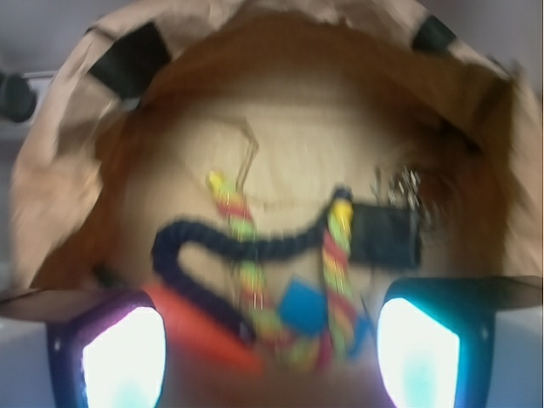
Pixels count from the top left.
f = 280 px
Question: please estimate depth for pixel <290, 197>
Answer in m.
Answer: about 0.216 m

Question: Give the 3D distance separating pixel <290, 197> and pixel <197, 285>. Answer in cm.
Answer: about 9.4 cm

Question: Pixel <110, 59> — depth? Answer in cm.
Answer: about 12.3 cm

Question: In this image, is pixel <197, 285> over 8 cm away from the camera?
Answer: yes

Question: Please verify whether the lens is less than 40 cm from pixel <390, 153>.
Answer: yes

